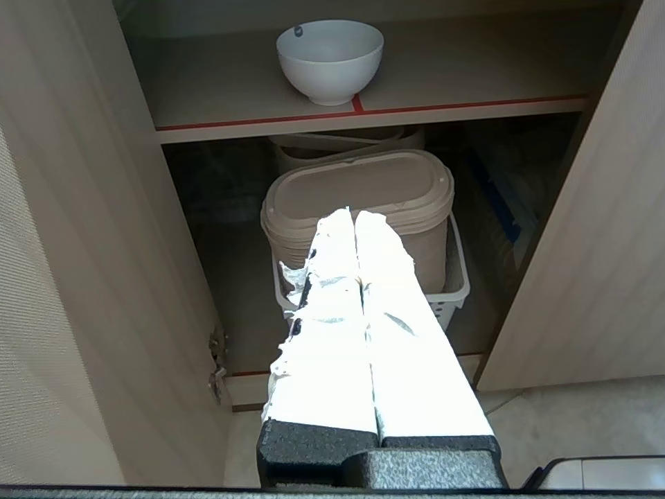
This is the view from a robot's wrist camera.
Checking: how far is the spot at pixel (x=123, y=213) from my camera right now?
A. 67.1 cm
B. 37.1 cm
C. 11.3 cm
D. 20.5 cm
B. 37.1 cm
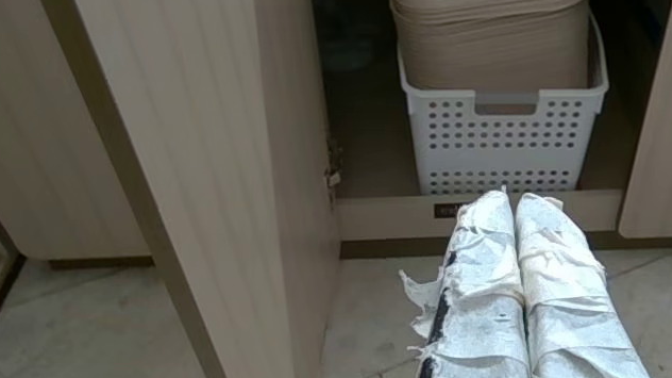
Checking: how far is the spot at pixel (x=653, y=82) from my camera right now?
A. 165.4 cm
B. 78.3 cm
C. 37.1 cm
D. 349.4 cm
B. 78.3 cm
